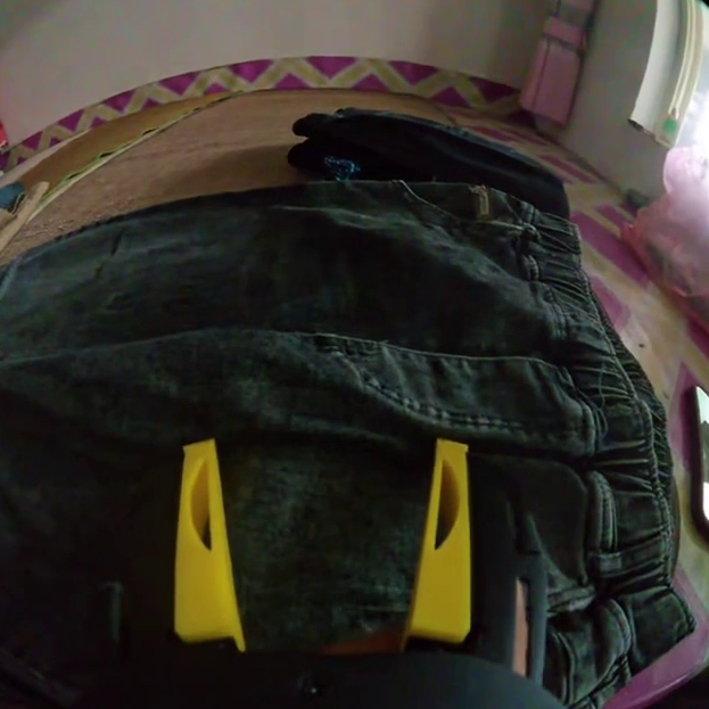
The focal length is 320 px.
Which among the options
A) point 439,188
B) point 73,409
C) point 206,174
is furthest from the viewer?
point 206,174

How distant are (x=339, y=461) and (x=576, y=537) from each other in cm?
16.6

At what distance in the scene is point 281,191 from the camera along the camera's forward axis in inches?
16.70

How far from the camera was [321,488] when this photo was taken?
7.23 inches

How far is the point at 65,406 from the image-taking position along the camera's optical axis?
18.6cm

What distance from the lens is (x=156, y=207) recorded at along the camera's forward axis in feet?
1.402

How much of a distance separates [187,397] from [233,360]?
3.9 cm

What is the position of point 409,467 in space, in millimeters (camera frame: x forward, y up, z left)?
(198, -71, -36)

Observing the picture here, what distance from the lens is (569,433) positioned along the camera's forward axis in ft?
0.646

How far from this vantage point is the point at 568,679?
9.5 centimetres

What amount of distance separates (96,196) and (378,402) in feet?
2.491

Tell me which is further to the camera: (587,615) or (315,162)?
(315,162)

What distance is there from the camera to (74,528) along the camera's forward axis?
153 millimetres

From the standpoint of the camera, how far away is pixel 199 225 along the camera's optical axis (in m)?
0.395

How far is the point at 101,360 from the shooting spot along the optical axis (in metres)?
0.202

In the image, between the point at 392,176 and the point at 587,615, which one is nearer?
the point at 587,615

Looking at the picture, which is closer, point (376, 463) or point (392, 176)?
point (376, 463)

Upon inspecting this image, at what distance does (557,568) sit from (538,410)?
108 millimetres

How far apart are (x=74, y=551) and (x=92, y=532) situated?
0.023m

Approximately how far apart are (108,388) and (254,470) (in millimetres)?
126

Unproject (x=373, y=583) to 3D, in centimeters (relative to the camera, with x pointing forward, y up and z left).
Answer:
(15.5, -13.0, -1.4)

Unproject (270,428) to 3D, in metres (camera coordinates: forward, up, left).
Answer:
(0.192, -0.044, 0.052)

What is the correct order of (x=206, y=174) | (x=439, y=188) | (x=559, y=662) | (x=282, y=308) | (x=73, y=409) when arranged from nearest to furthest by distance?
(x=559, y=662)
(x=73, y=409)
(x=282, y=308)
(x=439, y=188)
(x=206, y=174)
